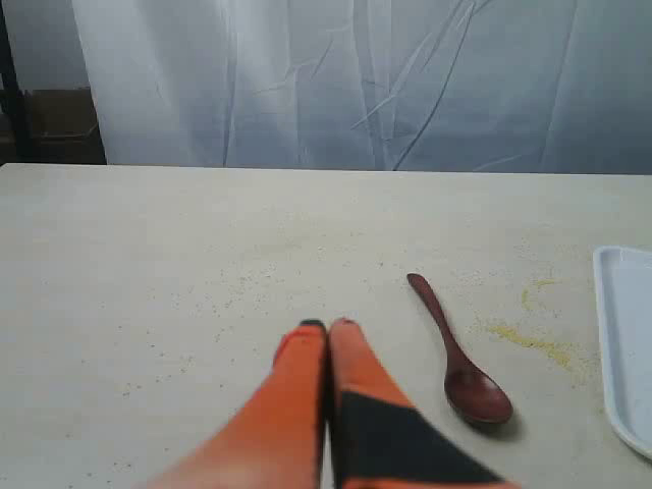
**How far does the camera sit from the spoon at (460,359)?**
Approx. 0.366 meters

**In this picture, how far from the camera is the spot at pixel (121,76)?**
Approx. 0.702 meters

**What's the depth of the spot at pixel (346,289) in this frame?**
Approx. 0.452 meters

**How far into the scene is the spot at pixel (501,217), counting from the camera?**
Approx. 0.578 meters

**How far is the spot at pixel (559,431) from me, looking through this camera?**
Approx. 0.324 meters

